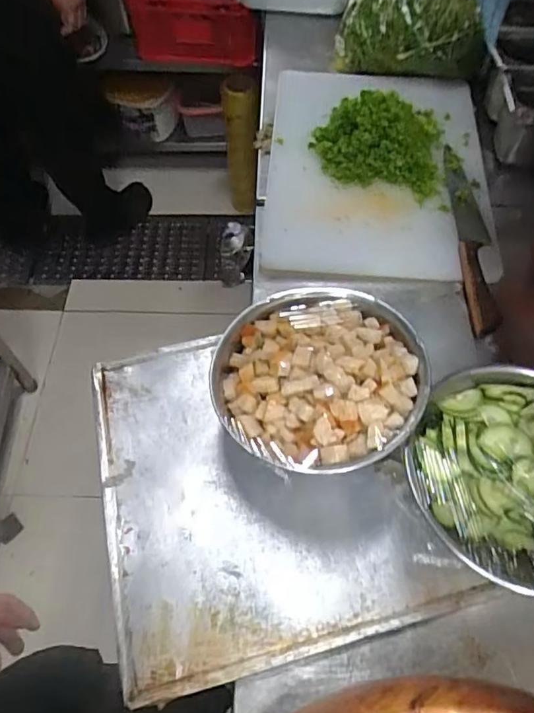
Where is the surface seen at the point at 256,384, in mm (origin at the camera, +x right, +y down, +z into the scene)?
(-9, 25, 478)

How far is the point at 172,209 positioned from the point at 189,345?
146.5cm

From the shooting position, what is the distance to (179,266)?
193.8 centimetres

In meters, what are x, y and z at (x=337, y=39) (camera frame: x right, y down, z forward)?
(0.114, -0.508, 0.840)

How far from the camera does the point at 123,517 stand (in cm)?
50.8

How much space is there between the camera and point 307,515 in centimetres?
50.8

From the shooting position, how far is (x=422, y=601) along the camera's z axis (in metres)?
0.455

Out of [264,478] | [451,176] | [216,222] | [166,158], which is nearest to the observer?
[264,478]

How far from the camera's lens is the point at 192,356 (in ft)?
1.945

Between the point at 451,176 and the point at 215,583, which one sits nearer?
the point at 215,583

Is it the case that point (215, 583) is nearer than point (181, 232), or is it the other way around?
point (215, 583)

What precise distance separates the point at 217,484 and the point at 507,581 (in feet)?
0.897

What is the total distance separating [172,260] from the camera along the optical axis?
6.443ft

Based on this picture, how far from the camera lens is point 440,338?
61.6cm

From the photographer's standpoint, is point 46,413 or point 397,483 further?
point 46,413

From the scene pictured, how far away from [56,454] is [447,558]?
1267 mm

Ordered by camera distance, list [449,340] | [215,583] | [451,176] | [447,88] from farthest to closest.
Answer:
1. [447,88]
2. [451,176]
3. [449,340]
4. [215,583]

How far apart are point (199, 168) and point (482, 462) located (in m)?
1.832

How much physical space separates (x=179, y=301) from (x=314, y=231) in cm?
110.6

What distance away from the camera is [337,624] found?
447 mm

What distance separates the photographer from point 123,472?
52.8 centimetres

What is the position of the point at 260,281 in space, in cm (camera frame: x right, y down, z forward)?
(-0.8, -9.7, 67.8)

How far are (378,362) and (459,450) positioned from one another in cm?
11.2
